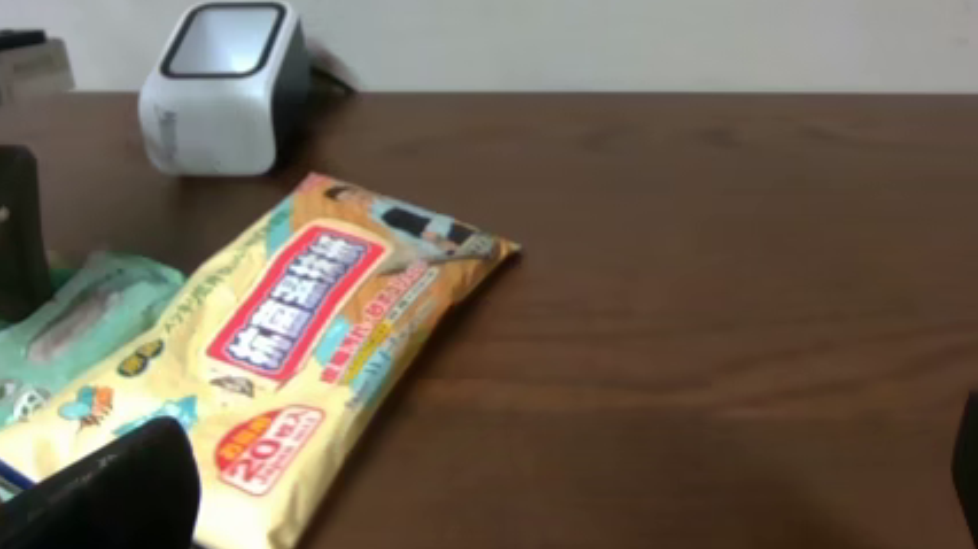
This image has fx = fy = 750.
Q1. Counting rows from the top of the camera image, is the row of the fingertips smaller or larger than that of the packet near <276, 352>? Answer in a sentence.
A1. The row number is larger for the fingertips.

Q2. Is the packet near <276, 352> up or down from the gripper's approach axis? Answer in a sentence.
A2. For pointing at the packet near <276, 352>, the required vertical shift in the tool frame is down.

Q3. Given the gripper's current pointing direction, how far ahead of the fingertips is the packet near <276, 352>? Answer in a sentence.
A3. The packet near <276, 352> lies ahead of the gripper tips, along the gripper axis, by 17.4 centimetres.

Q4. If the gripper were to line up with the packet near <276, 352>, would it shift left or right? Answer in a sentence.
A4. To line up with the packet near <276, 352>, the gripper must shift left.

